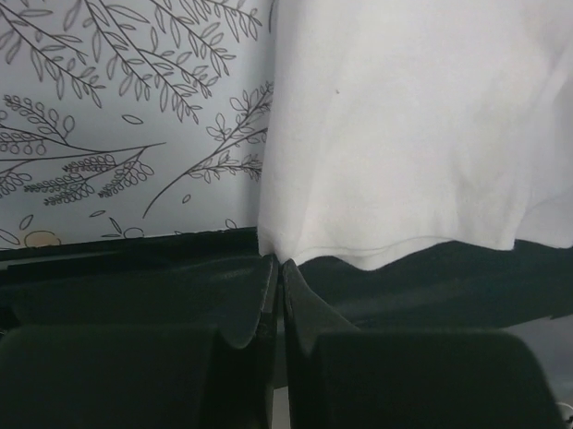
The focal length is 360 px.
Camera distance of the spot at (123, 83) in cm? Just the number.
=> 10.2
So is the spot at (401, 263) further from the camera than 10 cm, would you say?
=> Yes
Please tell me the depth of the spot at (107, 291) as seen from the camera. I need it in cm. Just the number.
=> 14.5
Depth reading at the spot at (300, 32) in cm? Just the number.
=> 10.5
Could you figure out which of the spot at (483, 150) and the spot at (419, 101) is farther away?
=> spot at (483, 150)
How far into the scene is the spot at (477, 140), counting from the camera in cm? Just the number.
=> 15.6
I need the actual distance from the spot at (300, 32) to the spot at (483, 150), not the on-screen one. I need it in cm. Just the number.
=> 10.2
